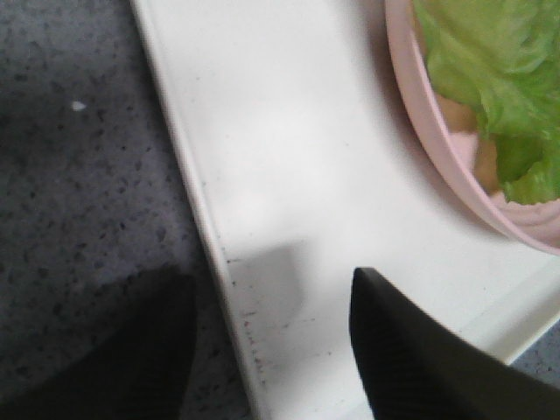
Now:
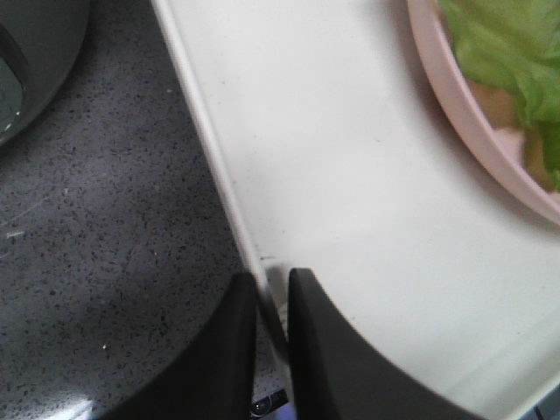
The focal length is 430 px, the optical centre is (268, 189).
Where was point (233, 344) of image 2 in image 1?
on the gripper
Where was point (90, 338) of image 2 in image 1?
out of view
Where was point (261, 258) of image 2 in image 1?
moved
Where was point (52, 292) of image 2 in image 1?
out of view
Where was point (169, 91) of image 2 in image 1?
[77, 110]
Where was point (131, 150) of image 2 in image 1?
out of view
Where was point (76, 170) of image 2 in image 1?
out of view
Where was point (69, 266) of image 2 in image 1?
out of view
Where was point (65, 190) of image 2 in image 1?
out of view
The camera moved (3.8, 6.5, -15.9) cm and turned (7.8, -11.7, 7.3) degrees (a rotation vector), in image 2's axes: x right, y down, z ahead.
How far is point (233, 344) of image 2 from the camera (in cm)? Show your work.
In image 1: it moves with the camera, so can't triangulate
Depth by eye ≈ 7.9 cm
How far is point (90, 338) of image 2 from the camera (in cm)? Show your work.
In image 1: out of view, so can't triangulate
Depth by eye ≈ 23.5 cm
